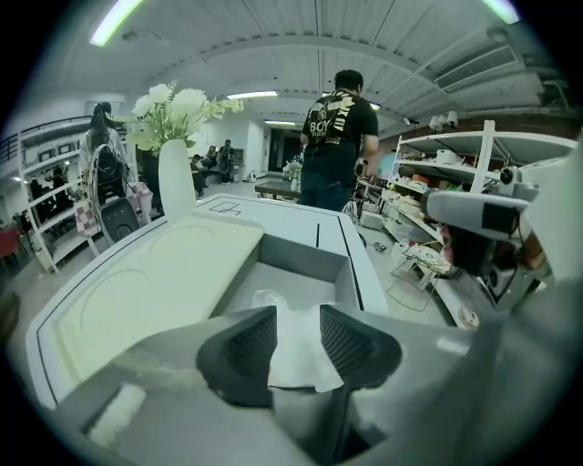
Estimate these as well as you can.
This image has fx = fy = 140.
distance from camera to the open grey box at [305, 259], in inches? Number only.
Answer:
7.5
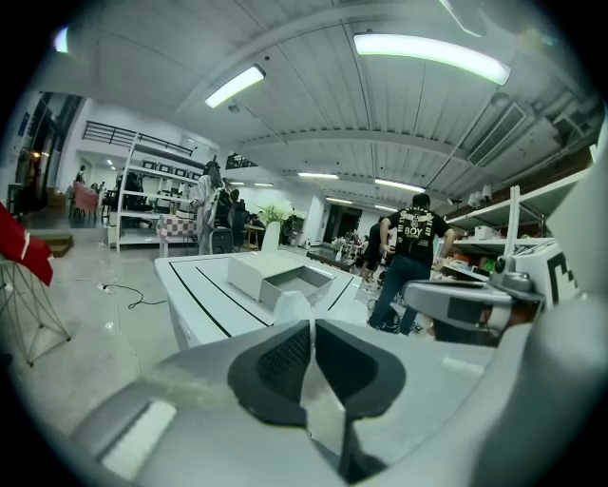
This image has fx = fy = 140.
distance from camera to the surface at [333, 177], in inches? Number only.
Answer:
129.2
